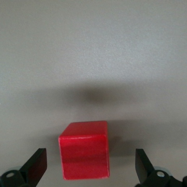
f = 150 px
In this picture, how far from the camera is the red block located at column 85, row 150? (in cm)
15.4 centimetres.
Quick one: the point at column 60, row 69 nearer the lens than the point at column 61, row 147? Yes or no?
No.
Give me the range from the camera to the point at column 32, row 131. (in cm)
20.6 centimetres.
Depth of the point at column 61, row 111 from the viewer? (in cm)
20.0 centimetres.
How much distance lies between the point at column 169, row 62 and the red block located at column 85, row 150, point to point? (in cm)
14.4 centimetres.
